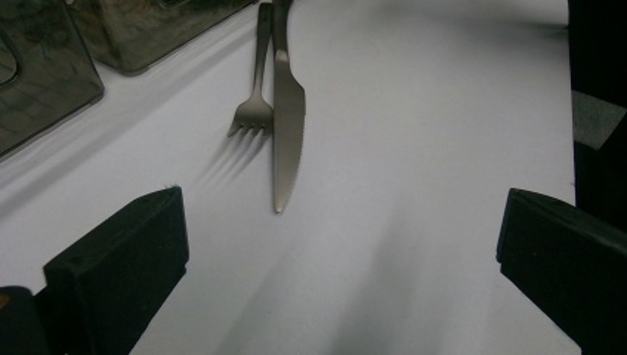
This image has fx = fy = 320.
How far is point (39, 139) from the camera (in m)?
0.165
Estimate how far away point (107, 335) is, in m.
0.061
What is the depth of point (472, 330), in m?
0.130
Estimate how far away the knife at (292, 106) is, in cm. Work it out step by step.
Physical size ≈ 1.7 cm
Endpoints: (276, 106), (304, 106)
Apparent size = 304 - 276 = 28 px
Distance = focal length * physical size / apparent size = 320 * 1.7 / 28 = 19.4 cm
